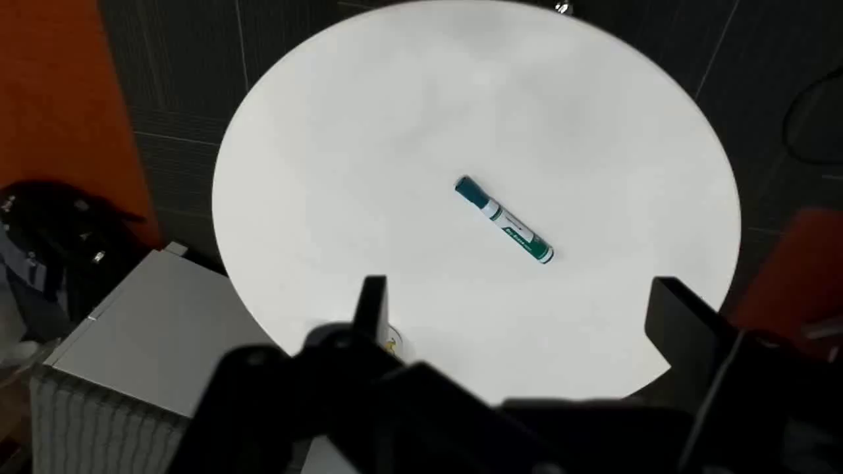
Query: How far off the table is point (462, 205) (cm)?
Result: 0.0 cm
